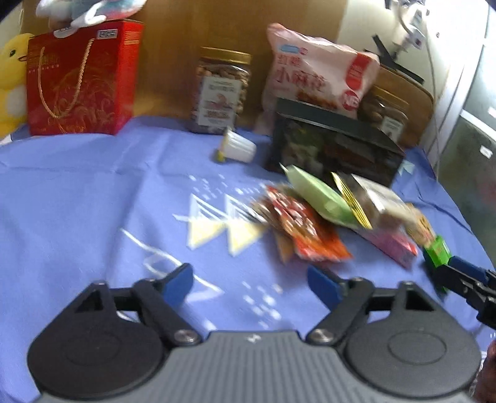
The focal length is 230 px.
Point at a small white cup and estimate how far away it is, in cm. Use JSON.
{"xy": [237, 146], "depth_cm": 30.1}
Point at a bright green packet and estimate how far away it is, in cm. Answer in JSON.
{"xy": [437, 251], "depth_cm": 22.3}
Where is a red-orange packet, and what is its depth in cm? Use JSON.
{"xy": [307, 229], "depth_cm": 20.4}
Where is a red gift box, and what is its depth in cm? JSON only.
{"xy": [84, 81], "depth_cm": 24.2}
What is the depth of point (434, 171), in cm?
49.6
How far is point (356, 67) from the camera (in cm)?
36.7
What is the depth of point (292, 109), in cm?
31.3
